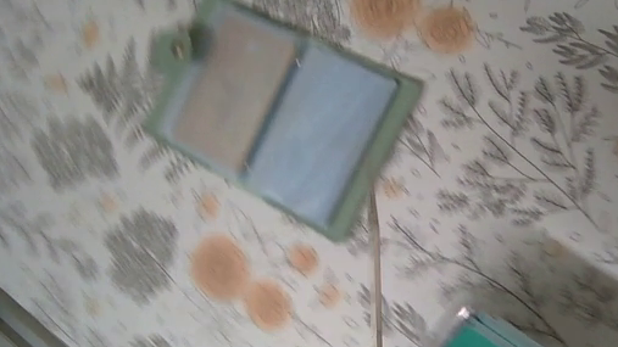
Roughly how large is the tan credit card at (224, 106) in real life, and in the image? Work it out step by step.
Real span ≈ 9.2 cm
Edges: (202, 155), (264, 24)
Apparent span = √((264 - 202)² + (155 - 24)²) = 145 px
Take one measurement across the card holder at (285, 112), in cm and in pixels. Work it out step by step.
Real span ≈ 10.2 cm
Edges: (229, 179), (306, 34)
Apparent span = √((306 - 229)² + (179 - 34)²) = 164 px
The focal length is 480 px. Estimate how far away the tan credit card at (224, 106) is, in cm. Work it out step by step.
Depth = focal length × real span / apparent span = 480 × 9.2 / 145 = 30.5 cm
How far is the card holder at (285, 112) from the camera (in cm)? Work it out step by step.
Depth = focal length × real span / apparent span = 480 × 10.2 / 164 = 29.9 cm
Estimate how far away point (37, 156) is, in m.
0.34
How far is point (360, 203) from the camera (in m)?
0.28
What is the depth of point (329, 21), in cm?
29.4
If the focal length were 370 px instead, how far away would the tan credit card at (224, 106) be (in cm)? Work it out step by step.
Depth = focal length × real span / apparent span = 370 × 9.2 / 145 = 23.5 cm
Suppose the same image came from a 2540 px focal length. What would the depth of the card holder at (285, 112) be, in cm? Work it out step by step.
Depth = focal length × real span / apparent span = 2540 × 10.2 / 164 = 158.0 cm
